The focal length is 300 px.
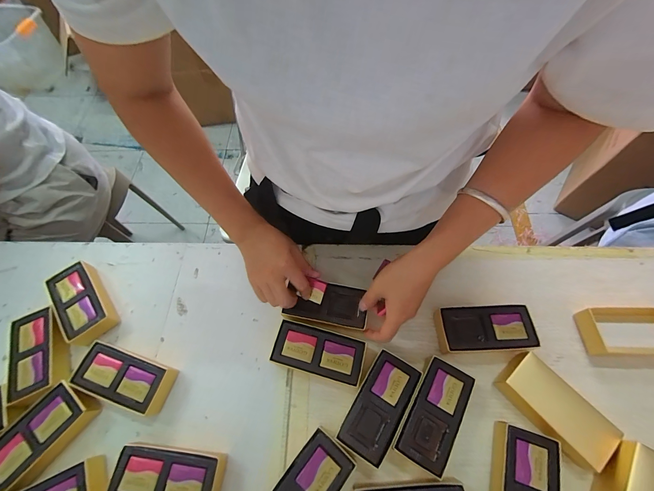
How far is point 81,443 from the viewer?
1.211 feet

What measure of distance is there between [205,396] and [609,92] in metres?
0.492

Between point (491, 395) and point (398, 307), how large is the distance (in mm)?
174

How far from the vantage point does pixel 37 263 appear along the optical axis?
48.8cm

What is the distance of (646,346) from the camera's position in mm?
400

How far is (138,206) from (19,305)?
108.8 cm

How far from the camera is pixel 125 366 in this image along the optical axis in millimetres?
375

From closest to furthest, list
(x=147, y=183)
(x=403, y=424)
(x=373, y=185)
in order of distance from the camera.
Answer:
(x=373, y=185)
(x=403, y=424)
(x=147, y=183)

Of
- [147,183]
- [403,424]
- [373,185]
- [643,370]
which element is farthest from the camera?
[147,183]

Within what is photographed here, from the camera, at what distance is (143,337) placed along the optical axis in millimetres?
419

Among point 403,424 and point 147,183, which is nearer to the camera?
point 403,424

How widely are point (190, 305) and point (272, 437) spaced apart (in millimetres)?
214

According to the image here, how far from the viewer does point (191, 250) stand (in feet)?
1.586

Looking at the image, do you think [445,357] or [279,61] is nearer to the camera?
[279,61]

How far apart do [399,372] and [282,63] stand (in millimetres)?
338

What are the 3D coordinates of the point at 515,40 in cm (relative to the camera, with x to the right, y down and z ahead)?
(10.0, -10.9, 15.7)

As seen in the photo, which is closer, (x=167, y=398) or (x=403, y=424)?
(x=403, y=424)

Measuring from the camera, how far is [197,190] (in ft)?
1.157

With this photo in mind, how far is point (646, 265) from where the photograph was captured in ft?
1.434

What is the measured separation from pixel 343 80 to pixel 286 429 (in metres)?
0.380

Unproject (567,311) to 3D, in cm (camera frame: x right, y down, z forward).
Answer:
(33.7, 9.2, 41.5)

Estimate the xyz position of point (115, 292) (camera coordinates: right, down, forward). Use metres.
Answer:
(-0.322, 0.071, 0.452)

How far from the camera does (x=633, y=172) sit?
2.605ft
